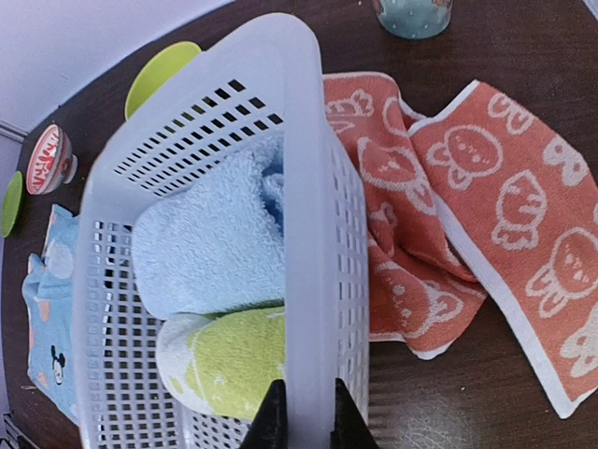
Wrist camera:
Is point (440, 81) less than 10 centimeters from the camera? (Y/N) N
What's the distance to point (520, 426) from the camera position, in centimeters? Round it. 16
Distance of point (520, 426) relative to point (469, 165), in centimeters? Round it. 20
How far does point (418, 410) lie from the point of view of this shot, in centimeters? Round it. 20
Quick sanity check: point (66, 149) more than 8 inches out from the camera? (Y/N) Y
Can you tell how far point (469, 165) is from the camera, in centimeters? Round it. 20
